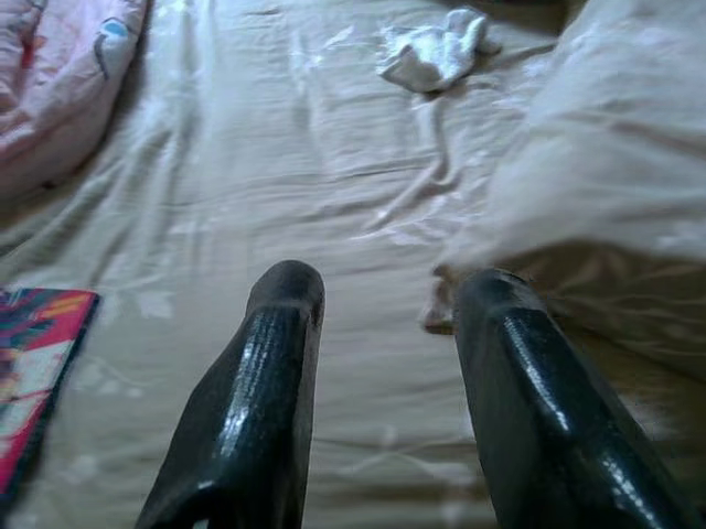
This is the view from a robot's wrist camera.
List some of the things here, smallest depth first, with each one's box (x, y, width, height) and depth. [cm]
1. beige pillow: [425, 0, 281, 379], 33.0 cm
2. colorful book: [0, 289, 99, 219], 40.1 cm
3. pink blanket: [0, 0, 147, 201], 63.9 cm

